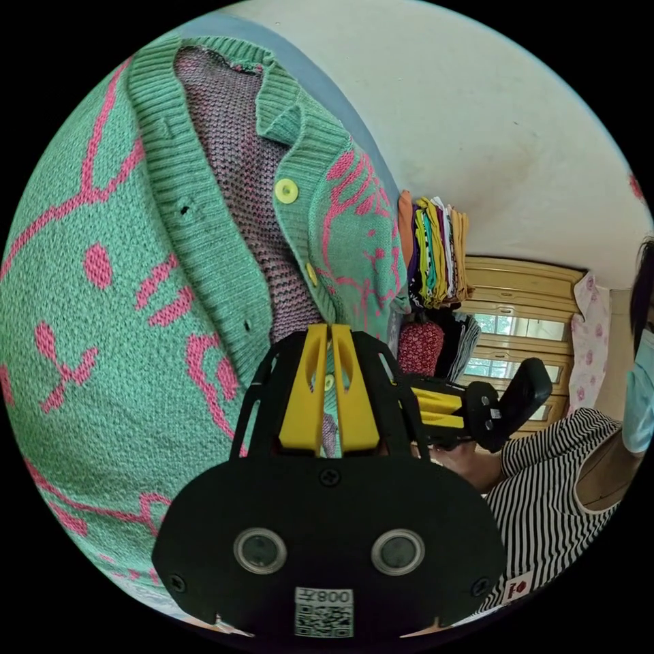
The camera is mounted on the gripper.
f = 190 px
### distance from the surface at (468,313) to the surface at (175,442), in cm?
197.9 cm.

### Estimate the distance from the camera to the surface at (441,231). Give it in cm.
60.4 cm.

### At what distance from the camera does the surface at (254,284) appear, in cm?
13.3 cm.

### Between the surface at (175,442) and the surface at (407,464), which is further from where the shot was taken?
The surface at (175,442).

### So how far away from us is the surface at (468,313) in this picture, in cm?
148.7 cm.

